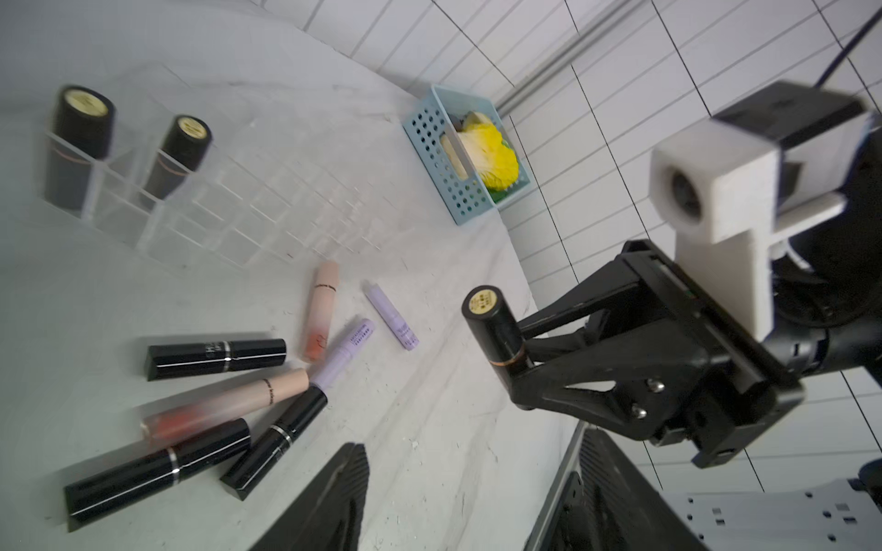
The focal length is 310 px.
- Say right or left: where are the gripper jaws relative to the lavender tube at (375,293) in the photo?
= right
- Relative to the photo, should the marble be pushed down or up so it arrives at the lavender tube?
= up
